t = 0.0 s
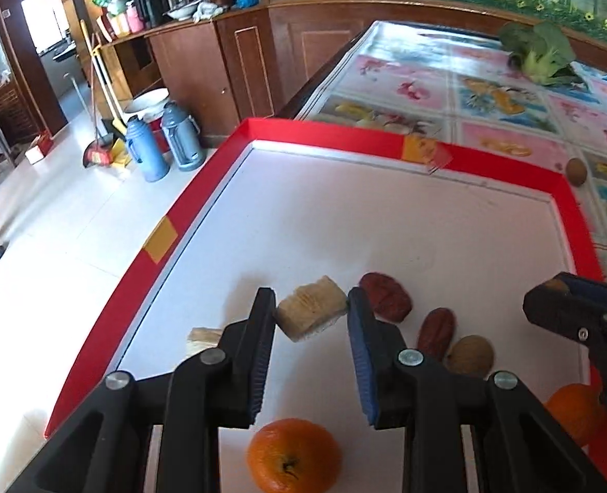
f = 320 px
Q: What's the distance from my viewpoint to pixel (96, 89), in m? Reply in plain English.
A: It's roughly 1.530 m from the lens.
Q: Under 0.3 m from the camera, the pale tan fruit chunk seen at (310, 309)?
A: Yes
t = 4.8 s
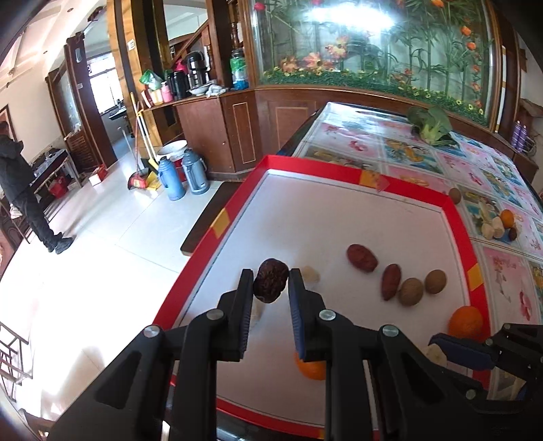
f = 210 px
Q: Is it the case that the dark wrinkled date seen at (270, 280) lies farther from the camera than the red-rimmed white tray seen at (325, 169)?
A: No
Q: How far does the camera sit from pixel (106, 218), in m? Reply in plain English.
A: I'd say 1.529 m.
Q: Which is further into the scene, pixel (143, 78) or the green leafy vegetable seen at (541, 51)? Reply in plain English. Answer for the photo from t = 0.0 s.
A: Pixel (143, 78) is the farther one.
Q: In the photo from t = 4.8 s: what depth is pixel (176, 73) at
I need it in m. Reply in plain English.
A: About 1.113 m.
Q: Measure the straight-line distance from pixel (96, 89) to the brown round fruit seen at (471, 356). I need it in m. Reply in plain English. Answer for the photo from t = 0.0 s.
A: Estimated: 2.231 m.
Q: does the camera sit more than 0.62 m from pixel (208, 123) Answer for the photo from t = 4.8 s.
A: Yes
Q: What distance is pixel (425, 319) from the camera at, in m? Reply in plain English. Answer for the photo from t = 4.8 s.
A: It's roughly 0.123 m from the lens.
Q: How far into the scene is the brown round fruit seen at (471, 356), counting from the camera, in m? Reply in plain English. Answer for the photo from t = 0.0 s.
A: It's about 0.118 m away.
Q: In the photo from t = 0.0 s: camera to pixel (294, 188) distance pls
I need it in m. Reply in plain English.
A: The depth is 0.218 m.
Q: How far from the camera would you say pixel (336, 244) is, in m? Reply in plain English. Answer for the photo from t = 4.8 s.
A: 0.186 m from the camera.
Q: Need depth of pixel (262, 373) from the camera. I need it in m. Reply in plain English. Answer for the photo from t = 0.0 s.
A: Around 0.086 m.
